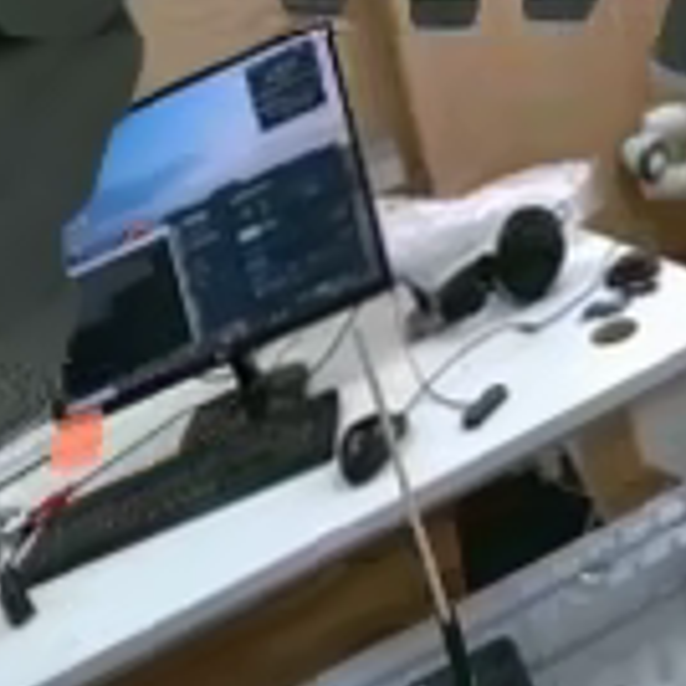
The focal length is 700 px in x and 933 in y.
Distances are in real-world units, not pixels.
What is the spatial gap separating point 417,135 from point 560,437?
1.972 m

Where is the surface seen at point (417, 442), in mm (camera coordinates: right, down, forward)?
(90, 89, 839)

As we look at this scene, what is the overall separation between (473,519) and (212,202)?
0.547 meters

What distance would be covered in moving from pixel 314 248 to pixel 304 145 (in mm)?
116

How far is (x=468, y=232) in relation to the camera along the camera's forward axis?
3.758 feet

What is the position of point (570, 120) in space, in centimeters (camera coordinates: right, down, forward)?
(88.5, -65.2, 262.2)

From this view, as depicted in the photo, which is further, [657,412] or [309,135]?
[309,135]

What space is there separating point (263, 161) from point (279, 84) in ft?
0.293

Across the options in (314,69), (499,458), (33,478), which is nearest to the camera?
(499,458)

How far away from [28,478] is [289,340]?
0.495 m

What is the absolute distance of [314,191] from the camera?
3.455 ft

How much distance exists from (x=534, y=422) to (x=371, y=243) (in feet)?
1.242

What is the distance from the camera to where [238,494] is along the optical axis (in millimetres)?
905

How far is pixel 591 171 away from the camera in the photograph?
1.216 meters

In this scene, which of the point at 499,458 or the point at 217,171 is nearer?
the point at 499,458

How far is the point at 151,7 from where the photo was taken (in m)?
2.551

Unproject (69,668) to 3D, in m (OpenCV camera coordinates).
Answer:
(-0.274, 0.246, 0.751)

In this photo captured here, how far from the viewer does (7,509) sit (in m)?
1.205

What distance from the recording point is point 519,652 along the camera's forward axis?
404mm

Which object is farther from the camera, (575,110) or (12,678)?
(575,110)

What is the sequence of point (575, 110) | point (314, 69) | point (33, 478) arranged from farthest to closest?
point (575, 110), point (33, 478), point (314, 69)

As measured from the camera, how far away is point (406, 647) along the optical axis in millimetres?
453

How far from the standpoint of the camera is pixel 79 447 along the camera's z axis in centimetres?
108.2
